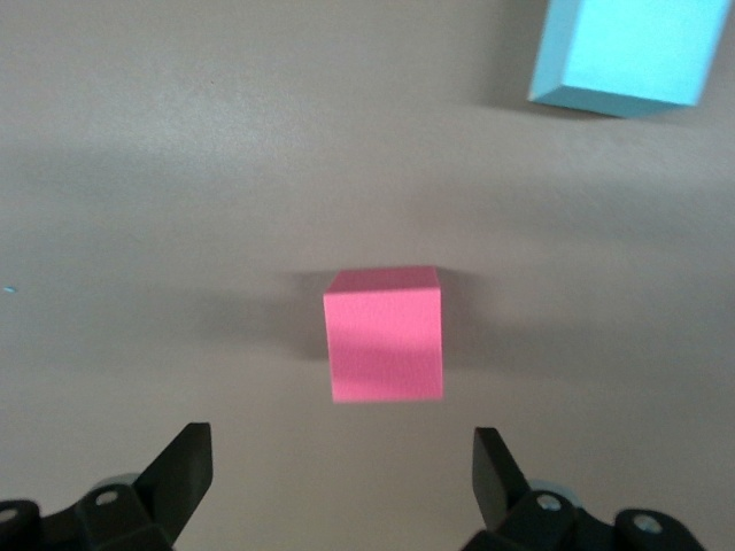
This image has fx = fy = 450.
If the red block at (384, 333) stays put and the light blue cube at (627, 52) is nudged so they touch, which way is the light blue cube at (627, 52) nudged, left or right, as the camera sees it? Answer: left
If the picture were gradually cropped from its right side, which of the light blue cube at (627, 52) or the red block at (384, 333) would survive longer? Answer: the red block
